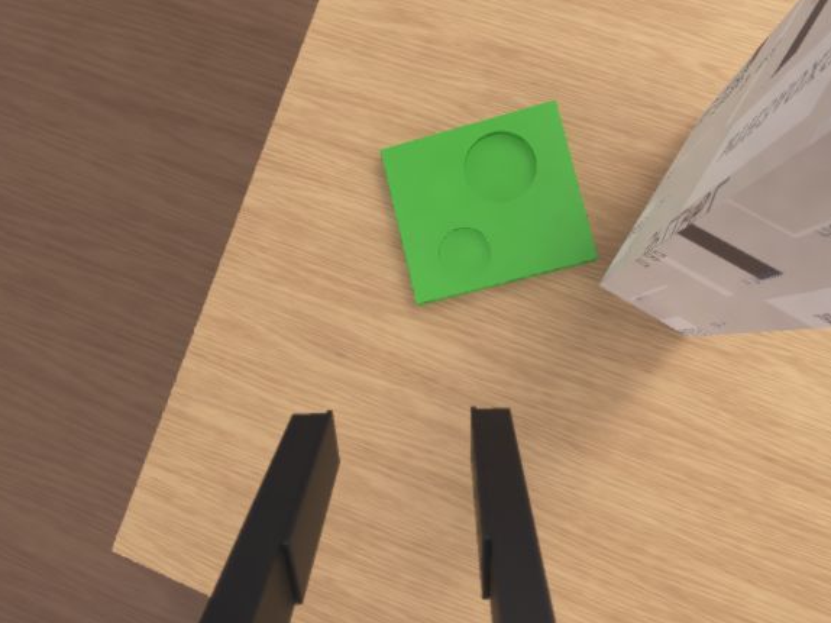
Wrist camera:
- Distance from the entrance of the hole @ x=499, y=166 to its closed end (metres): 0.004
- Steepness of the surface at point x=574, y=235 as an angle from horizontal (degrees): 0
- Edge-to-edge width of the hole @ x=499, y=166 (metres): 0.044
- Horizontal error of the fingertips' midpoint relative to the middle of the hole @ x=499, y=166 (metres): 0.130
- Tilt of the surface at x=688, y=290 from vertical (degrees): 0
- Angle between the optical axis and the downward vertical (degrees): 11
